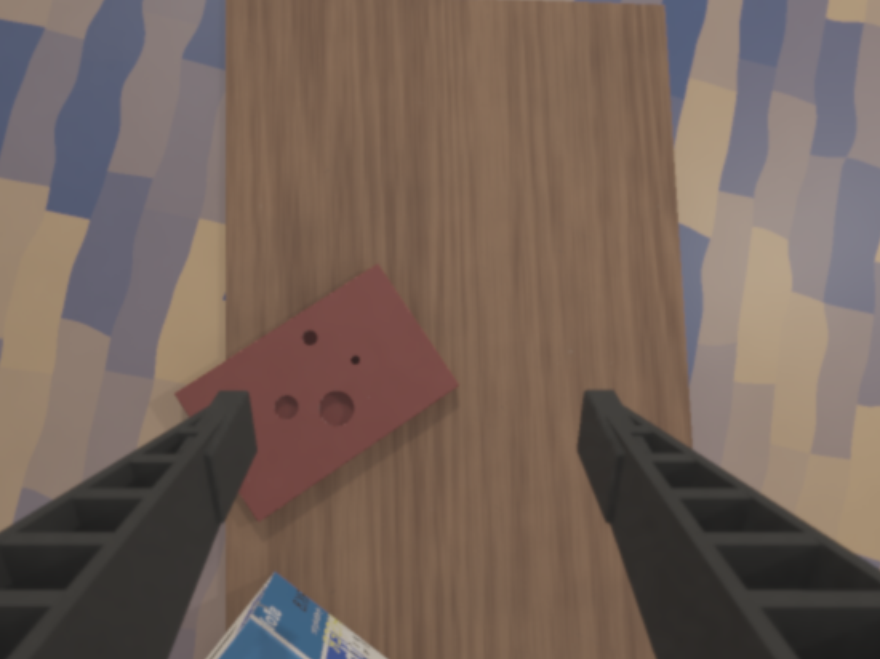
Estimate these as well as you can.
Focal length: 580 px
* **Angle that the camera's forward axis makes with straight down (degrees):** 9
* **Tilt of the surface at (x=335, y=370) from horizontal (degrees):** 0
